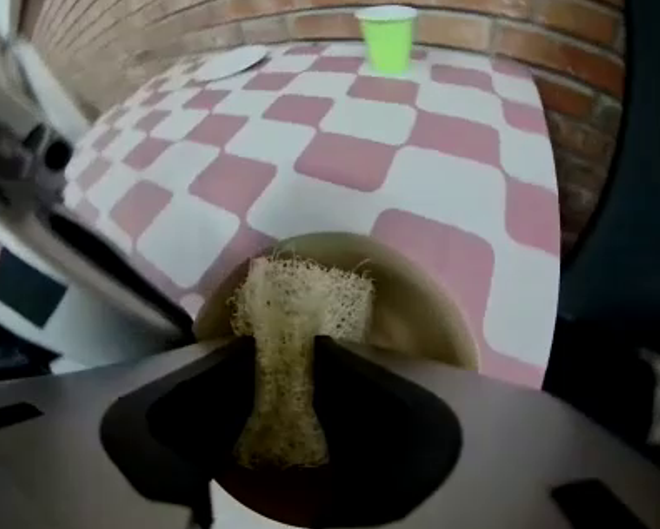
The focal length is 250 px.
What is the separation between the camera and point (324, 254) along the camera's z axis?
0.124 meters

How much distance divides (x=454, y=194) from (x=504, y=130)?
11.4 cm

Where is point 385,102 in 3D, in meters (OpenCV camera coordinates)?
(0.070, -0.179, 0.251)

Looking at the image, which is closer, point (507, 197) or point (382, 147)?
point (507, 197)

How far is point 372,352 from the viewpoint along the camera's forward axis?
0.092 metres

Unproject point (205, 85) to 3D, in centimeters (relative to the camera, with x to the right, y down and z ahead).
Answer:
(-22.0, -32.3, 35.0)

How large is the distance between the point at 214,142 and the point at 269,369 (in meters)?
0.262

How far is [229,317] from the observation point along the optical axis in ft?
0.376

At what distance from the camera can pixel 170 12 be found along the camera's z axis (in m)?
0.365

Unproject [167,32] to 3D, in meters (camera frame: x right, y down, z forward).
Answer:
(-0.435, -0.639, 0.425)

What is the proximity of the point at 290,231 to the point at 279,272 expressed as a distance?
2.89 inches

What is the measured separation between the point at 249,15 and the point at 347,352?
61.4 centimetres

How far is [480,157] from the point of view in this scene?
202mm

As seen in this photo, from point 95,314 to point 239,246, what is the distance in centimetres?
12.7

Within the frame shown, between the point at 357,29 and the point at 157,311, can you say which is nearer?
the point at 157,311

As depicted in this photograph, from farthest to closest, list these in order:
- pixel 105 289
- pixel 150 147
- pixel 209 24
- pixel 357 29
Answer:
pixel 209 24
pixel 357 29
pixel 150 147
pixel 105 289

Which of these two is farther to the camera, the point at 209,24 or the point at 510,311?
the point at 209,24

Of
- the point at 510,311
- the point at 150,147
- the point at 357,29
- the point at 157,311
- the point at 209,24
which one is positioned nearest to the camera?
the point at 157,311

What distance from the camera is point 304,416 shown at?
0.112 meters

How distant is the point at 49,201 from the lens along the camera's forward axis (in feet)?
0.258

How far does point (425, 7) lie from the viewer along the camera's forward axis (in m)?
0.258

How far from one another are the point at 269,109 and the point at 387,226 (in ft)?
0.728

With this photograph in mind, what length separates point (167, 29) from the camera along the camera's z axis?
0.414 meters
